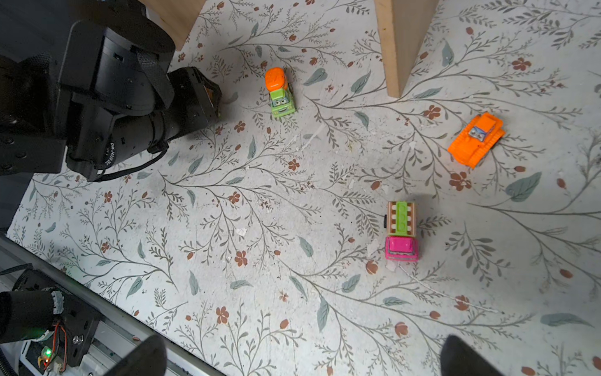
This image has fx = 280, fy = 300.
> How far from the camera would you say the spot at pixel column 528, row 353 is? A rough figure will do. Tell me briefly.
Roughly 21 centimetres from the viewpoint.
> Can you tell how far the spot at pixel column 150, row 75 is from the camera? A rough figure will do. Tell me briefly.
22 centimetres, roughly.
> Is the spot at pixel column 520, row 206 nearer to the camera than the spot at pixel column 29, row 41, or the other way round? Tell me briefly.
Closer: the spot at pixel column 520, row 206
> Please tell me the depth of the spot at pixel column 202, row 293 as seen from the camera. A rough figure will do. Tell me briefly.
Estimated at 34 centimetres.
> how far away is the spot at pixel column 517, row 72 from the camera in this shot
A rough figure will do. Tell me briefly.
Around 27 centimetres.
